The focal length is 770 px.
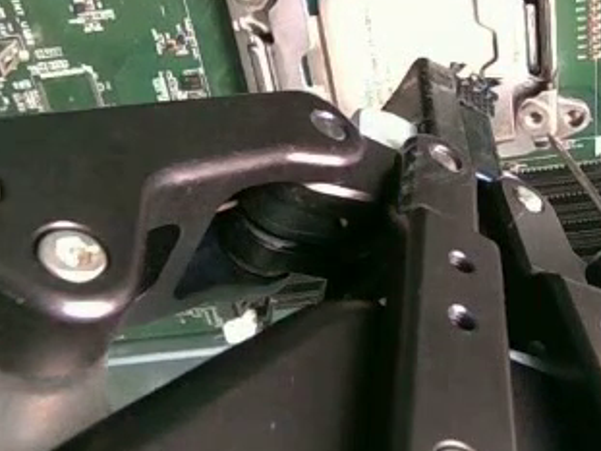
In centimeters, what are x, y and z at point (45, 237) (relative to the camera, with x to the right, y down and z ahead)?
(-2.4, 0.1, 7.6)

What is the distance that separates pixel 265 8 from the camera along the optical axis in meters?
0.196

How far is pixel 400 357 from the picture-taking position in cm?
7.8

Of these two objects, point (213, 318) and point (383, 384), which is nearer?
point (383, 384)

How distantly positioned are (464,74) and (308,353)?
133mm

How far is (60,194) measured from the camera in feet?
0.267

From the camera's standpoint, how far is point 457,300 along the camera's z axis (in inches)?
3.43

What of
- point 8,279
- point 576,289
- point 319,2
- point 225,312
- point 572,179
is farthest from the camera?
point 225,312

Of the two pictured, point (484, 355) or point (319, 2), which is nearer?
point (484, 355)

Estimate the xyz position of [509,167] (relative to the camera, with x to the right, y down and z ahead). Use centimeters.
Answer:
(6.1, -1.7, 22.0)

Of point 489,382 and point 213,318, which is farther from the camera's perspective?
point 213,318

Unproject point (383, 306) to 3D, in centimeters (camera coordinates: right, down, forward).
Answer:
(1.0, 1.0, 9.2)

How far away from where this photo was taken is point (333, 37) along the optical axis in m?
0.194

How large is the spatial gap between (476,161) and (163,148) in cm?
5.9

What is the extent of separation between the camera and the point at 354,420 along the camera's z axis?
7.7 centimetres

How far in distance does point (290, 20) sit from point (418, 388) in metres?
0.138

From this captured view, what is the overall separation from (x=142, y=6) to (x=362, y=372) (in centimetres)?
14.8

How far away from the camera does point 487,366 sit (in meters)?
0.079

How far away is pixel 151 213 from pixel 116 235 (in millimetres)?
11

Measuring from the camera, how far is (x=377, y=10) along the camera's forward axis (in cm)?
18.9

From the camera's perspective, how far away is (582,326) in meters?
0.092

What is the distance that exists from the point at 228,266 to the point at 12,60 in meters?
0.126

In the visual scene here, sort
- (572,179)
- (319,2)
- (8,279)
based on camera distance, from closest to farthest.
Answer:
1. (8,279)
2. (319,2)
3. (572,179)
